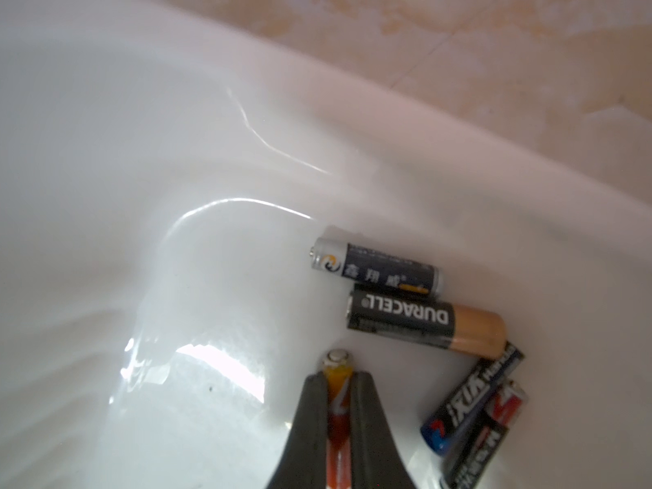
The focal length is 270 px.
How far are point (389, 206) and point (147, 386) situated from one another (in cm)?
10.3

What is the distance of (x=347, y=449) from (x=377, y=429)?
0.062 ft

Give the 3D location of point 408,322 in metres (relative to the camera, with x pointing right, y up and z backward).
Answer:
(0.025, -0.022, -0.082)

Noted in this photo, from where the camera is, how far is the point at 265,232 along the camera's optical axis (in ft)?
0.305

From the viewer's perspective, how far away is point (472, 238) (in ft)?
0.304

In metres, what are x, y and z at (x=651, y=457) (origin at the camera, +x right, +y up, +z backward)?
(0.118, -0.072, -0.095)

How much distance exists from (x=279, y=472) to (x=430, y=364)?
59 mm

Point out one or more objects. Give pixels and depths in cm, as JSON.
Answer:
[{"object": "black Duracell", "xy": [420, 319], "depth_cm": 8.2}]

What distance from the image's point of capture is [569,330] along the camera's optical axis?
0.093 meters

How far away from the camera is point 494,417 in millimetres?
87

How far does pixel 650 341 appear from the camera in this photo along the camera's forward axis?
92mm

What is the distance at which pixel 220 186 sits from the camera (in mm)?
90

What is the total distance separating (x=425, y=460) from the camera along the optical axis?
3.87 inches

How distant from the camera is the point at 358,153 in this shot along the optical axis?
0.092 m
